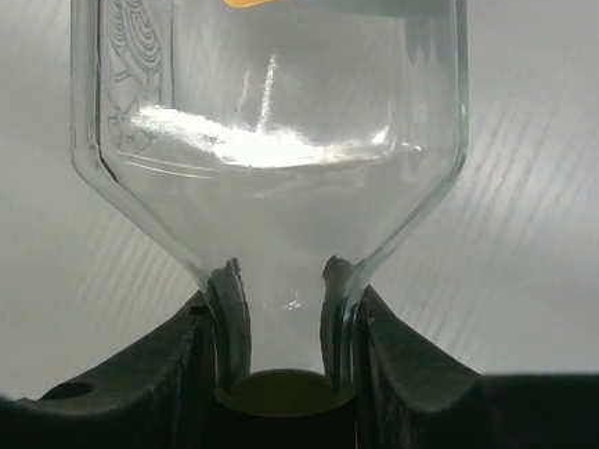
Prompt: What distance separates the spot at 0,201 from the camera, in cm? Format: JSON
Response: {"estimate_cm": 21.5}

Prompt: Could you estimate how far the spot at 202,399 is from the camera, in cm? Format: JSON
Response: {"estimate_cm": 10.3}

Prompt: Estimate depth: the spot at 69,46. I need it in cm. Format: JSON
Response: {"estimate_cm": 20.5}

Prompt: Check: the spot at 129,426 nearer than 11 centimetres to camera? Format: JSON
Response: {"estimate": true}

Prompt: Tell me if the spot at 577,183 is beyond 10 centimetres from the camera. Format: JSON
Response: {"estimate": true}

